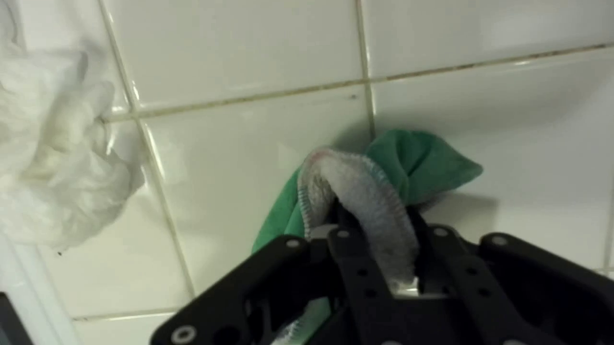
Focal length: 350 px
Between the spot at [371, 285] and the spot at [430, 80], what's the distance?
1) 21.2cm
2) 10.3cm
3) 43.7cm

2)

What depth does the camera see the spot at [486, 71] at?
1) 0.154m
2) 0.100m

1)

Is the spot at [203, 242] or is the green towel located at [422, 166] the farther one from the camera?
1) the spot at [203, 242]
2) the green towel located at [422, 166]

1)

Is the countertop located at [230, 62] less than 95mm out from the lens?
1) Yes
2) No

2)

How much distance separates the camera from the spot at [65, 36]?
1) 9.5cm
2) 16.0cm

2)

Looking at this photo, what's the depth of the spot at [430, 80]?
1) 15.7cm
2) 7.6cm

1)

